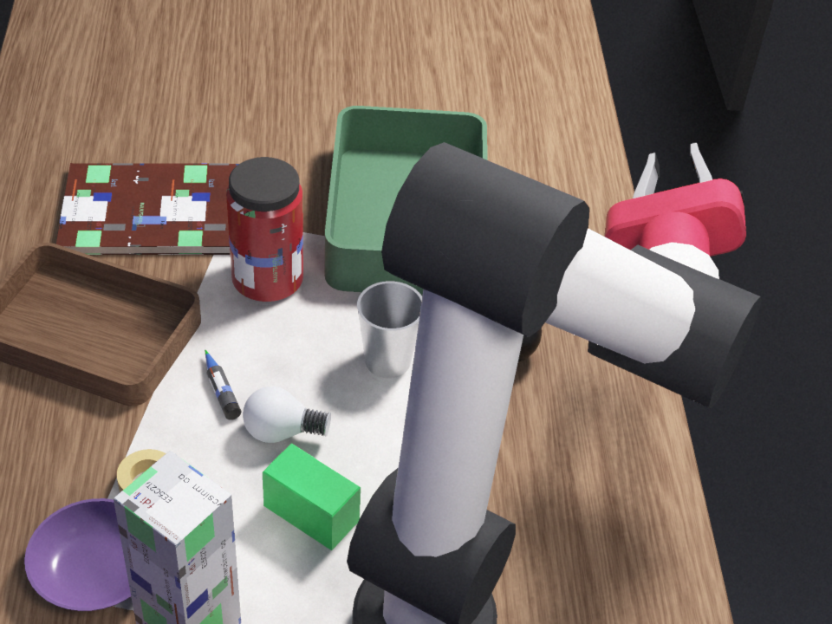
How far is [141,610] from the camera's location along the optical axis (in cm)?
121.5

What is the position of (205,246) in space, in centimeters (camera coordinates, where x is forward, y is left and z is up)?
(157.1, 23.9, 7.4)

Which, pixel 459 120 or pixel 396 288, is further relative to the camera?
pixel 459 120

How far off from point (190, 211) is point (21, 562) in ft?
1.59

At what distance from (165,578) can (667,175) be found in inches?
88.45

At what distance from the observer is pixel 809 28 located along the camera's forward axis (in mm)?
3606

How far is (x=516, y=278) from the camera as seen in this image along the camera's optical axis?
887 mm

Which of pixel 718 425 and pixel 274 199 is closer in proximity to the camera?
pixel 274 199

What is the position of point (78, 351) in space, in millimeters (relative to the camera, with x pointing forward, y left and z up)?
(1467, 358, -42)

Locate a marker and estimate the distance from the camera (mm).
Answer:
(222, 388), 1424 mm

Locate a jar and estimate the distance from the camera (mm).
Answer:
(265, 229), 1447 mm

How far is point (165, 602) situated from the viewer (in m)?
1.17

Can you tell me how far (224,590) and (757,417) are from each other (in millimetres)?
1712

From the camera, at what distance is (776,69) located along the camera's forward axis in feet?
11.39

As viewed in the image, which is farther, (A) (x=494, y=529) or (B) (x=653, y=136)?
(B) (x=653, y=136)

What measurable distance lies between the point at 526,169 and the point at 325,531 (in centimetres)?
60.5

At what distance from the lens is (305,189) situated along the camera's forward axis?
1666mm

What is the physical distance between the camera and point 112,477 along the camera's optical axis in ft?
4.47

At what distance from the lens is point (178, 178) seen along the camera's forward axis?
5.406 ft
